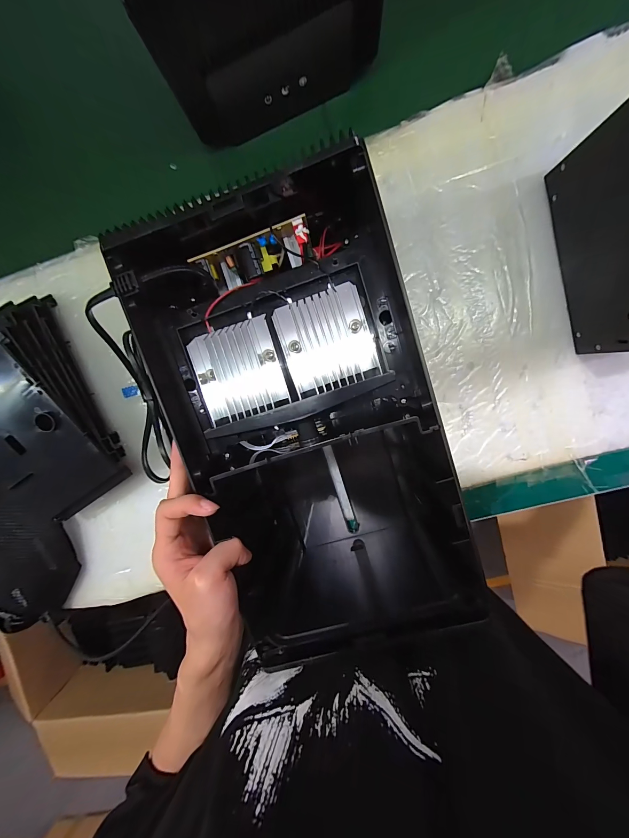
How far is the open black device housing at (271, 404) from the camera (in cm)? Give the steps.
Edge pixels: (231, 190), (365, 639)
Physical span ≈ 45.1 cm
Span in the image = √((365 − 231)² + (639 − 190)²) = 469 px
Focal length ≈ 300 px
Distance from the camera = focal length × physical span ÷ span in the image = 300 × 45.1 ÷ 469 = 28.8 cm
